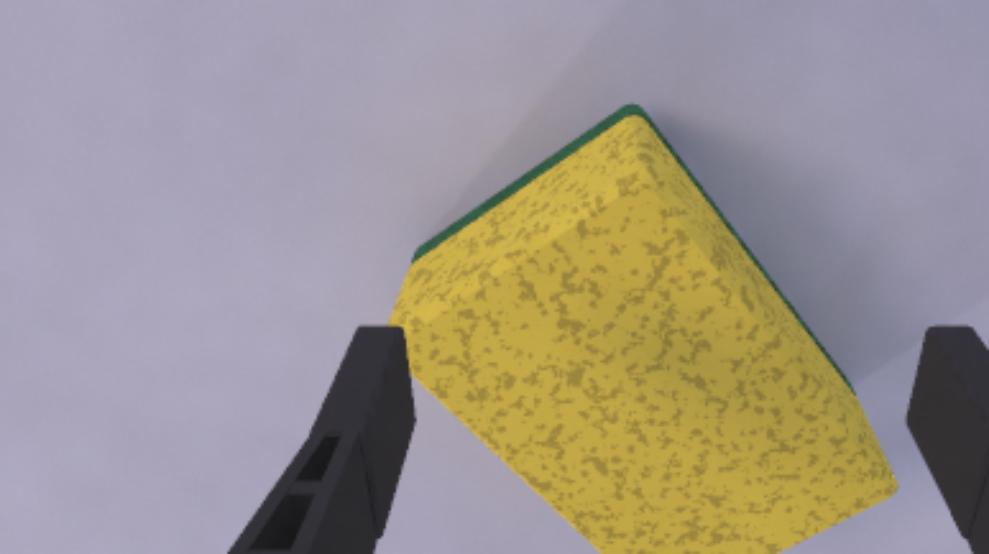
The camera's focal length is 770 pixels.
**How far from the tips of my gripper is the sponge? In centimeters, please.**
4

